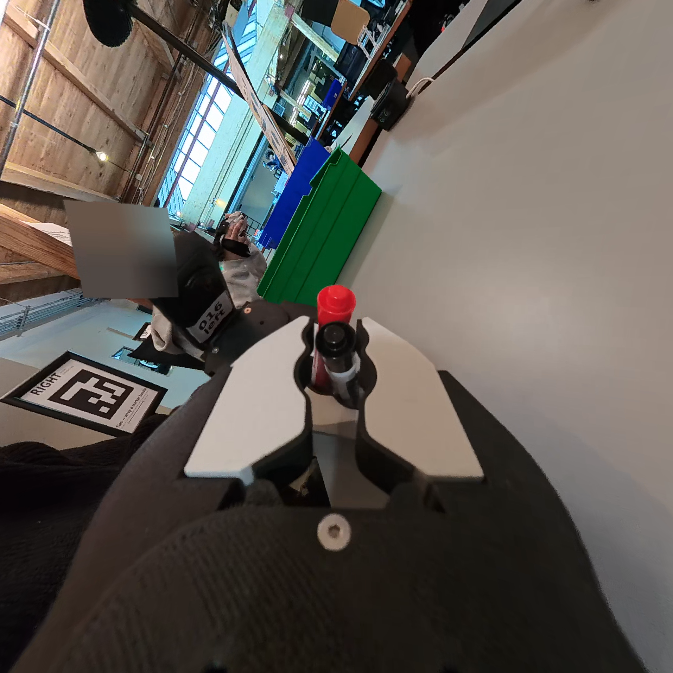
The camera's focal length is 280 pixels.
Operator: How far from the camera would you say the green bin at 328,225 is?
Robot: 480 mm
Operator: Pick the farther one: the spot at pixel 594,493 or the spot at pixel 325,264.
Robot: The spot at pixel 325,264
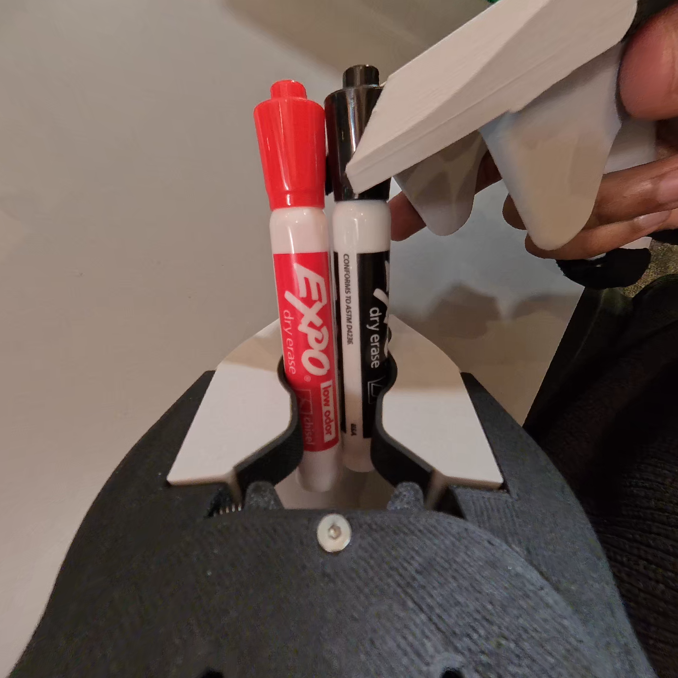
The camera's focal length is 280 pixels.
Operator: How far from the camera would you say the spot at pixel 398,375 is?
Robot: 91 mm
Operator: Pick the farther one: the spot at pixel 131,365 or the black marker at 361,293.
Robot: The spot at pixel 131,365
